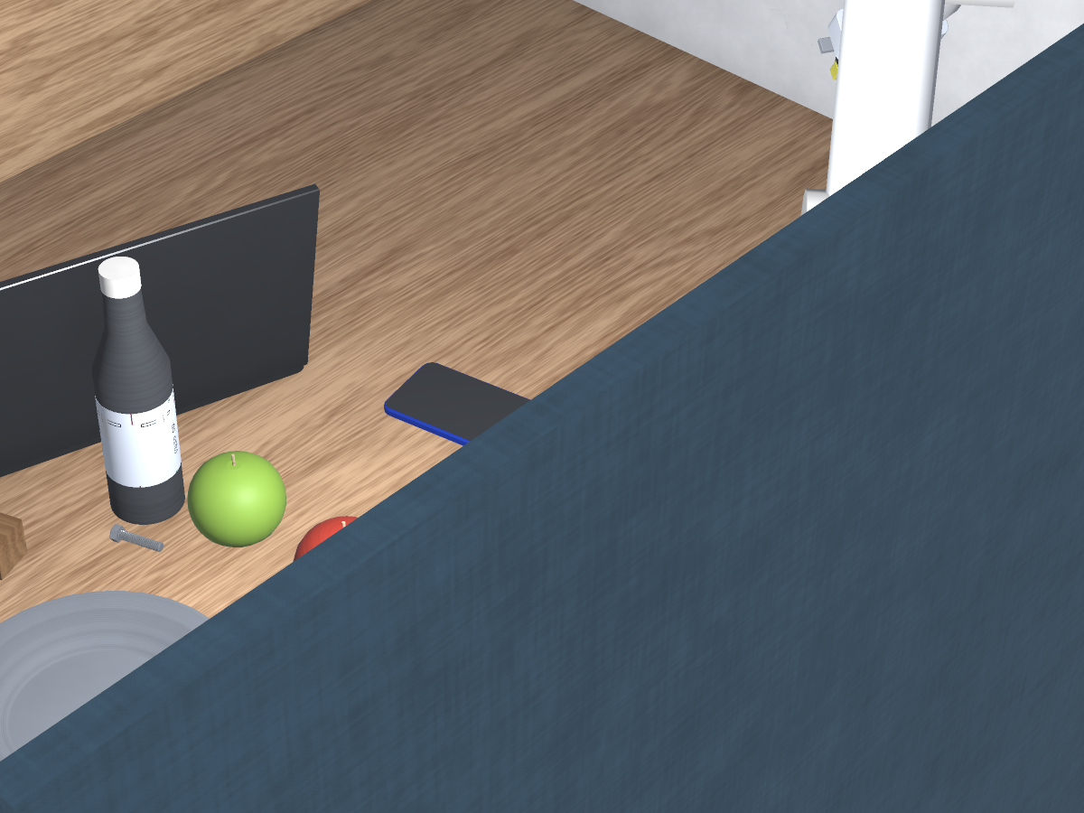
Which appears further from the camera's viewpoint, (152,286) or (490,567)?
(152,286)

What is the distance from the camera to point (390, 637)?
2.932ft

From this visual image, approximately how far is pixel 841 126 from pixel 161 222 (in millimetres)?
716

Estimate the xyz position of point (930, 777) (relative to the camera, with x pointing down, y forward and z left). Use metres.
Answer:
(0.259, 1.523, -0.272)

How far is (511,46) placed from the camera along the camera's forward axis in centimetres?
233.6

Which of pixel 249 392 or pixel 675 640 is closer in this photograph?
pixel 675 640

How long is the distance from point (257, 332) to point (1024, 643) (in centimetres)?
68.3

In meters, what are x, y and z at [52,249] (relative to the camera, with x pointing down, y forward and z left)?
(-0.146, 2.030, 0.456)

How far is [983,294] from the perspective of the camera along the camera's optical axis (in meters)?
1.21

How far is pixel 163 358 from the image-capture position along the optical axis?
1670 millimetres

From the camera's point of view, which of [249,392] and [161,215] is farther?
[161,215]

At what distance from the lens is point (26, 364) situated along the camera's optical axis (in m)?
1.70

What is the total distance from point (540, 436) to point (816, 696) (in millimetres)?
436

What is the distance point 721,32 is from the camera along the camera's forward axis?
7.499 ft

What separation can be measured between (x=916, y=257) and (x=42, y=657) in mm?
798

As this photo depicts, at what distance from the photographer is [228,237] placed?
5.633ft

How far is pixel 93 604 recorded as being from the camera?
1646 mm
